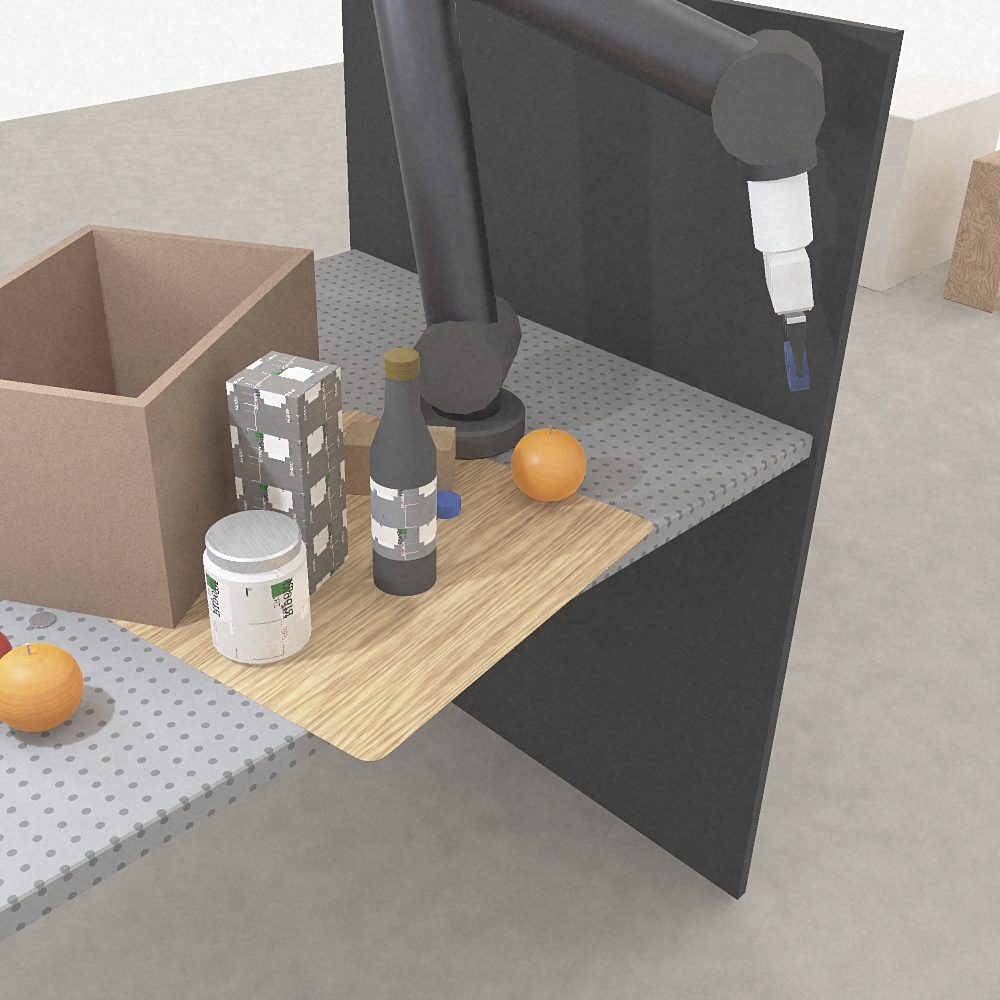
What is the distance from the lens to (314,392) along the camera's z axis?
107.7 centimetres

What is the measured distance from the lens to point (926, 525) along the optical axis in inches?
109.08

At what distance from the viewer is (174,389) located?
1046mm

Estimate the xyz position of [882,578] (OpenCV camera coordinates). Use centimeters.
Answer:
(78.9, 16.2, 258.8)

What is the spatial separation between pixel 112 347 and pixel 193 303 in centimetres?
12.5

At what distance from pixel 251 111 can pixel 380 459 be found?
4.973 meters

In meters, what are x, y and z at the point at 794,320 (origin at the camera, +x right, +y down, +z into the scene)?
(0.291, -0.177, 1.239)

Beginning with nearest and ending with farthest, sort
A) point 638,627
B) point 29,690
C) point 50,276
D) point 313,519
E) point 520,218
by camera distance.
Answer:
point 29,690
point 313,519
point 50,276
point 520,218
point 638,627

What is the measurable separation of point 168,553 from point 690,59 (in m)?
0.649

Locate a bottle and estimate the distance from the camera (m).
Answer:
[403, 484], 1.102 m

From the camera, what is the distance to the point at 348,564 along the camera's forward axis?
120.6cm

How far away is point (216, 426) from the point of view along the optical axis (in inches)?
44.84

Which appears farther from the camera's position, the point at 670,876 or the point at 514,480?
the point at 670,876

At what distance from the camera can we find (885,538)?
2720 millimetres

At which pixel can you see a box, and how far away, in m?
(293, 452), 1.082 m

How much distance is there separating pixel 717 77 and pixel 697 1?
258 mm

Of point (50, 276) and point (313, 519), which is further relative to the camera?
point (50, 276)

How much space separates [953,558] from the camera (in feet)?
8.726

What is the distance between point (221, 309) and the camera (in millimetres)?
1362
